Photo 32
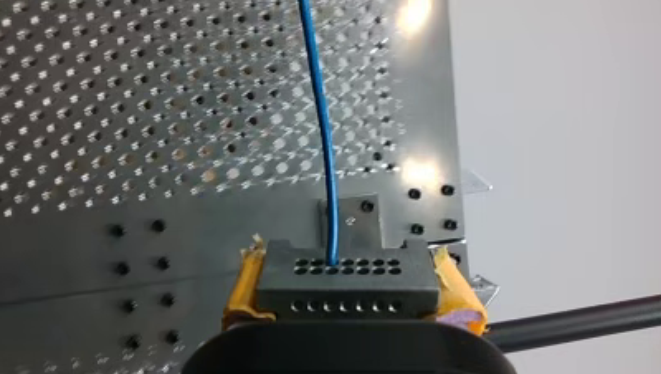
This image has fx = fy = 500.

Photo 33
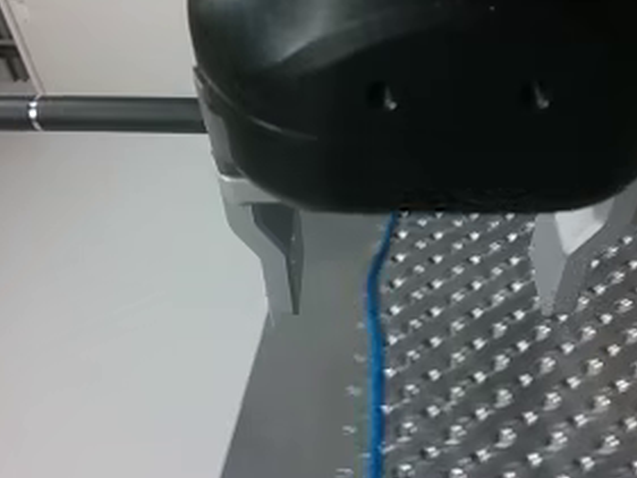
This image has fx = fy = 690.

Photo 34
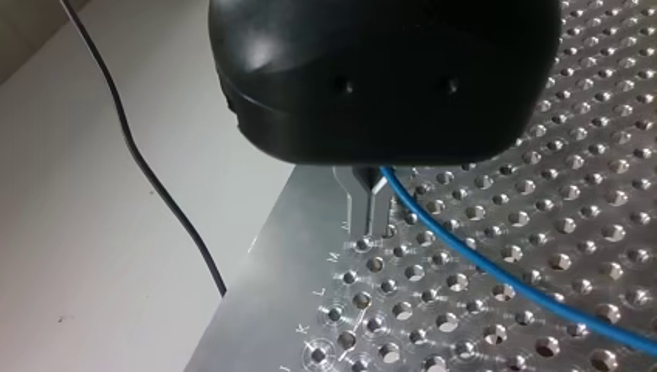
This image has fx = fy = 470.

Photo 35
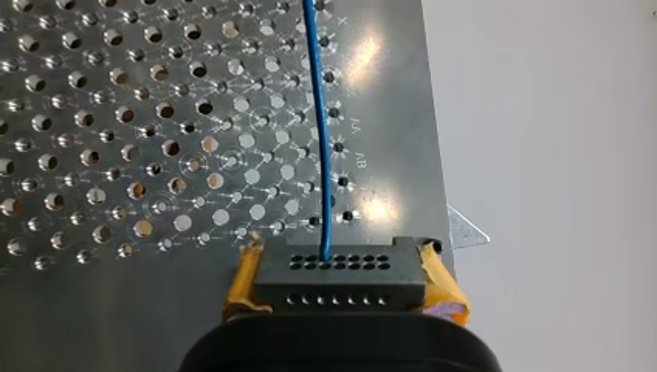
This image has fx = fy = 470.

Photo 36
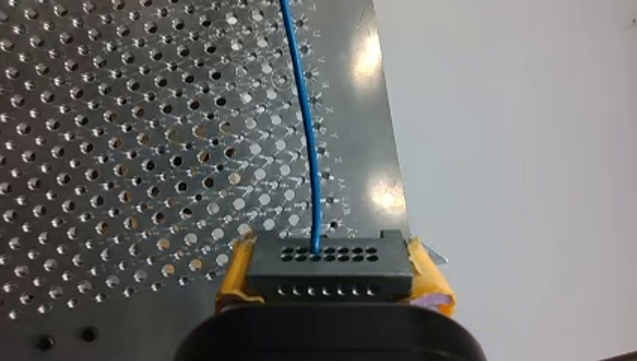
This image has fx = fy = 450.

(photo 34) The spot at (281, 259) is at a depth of 9.8 inches.
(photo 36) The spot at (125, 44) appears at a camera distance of 13.2 inches.
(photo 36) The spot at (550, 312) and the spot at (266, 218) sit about 10.9 inches from each other.
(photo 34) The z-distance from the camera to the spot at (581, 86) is 10.7 inches.
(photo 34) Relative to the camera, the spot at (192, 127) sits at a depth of 60.1 inches.
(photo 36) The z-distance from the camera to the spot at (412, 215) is 15.2 inches.
